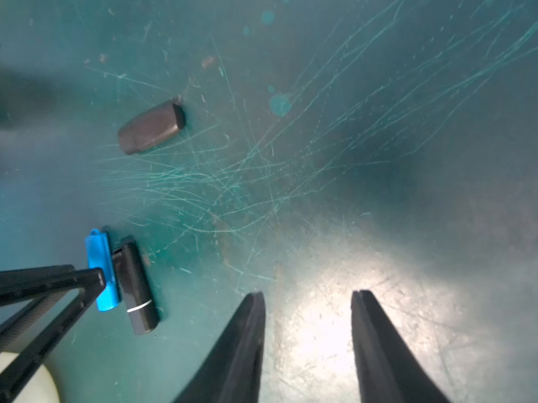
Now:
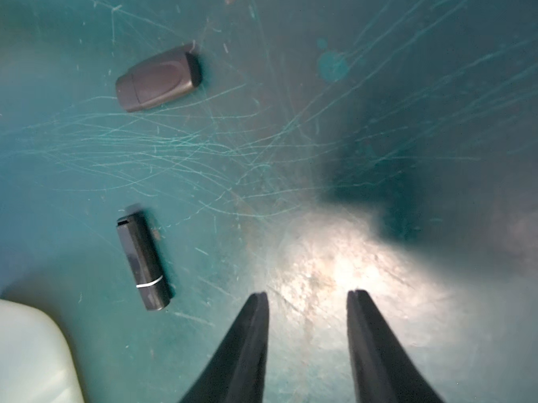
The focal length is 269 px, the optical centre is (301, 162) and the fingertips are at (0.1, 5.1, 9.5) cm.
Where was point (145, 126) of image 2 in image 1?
[141, 165]
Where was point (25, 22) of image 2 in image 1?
[48, 93]
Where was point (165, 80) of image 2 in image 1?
[157, 126]
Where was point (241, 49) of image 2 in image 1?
[214, 98]
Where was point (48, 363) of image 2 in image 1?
out of view
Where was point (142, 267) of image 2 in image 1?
[133, 291]
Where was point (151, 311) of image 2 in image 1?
[140, 336]
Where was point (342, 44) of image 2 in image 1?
[285, 88]
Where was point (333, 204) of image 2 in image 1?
[289, 212]
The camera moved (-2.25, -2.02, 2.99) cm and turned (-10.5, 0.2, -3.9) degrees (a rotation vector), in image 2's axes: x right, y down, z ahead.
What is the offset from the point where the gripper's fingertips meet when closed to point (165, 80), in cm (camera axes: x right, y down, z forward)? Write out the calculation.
Match in image 1: (157, 126)
Lens distortion: small
Corrected for the turn = (157, 126) rotated by (10.5, -0.2, 3.9) degrees = (154, 63)
Shift in y = 63 - 80 = -17 px
Pixels from centre = 63 - 162 = -99 px
Depth = (focal length × move down - pixels from centre × move ahead) / shift = (269 × (-2.02) - (-99) × 2.99) / (-17) = (-543.38 - (-296.01)) / (-17) = -247.37 / (-17) = 14.6 cm
Right of the camera ≈ -7.4 cm
Down from the camera ≈ -4.1 cm
From the fingertips = (right, down, depth) - fingertips = (-7.4, -4.1, 14.6) - (0.1, 5.1, 9.5) = (-7.5, -9.2, 5.1) cm
Between the fingers? no
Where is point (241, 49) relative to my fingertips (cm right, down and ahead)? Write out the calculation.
Match in image 1: (214, 98)
Lens distortion: small
Corrected for the turn = (214, 98) rotated by (10.5, -0.2, 3.9) degrees = (214, 36)
Shift in x = 214 - 241 = -27 px
Pixels from centre = 214 - 301 = -87 px
Depth = (focal length × move right - pixels from centre × move ahead) / shift = (269 × (-2.25) - (-87) × 2.99) / (-27) = (-605.25 - (-260.13)) / (-27) = -345.12 / (-27) = 12.8 cm
Right of the camera ≈ -2.8 cm
Down from the camera ≈ -5.0 cm
From the fingertips = (right, down, depth) - fingertips = (-2.8, -5.0, 12.8) - (0.1, 5.1, 9.5) = (-2.9, -10.1, 3.3) cm
Between the fingers? no
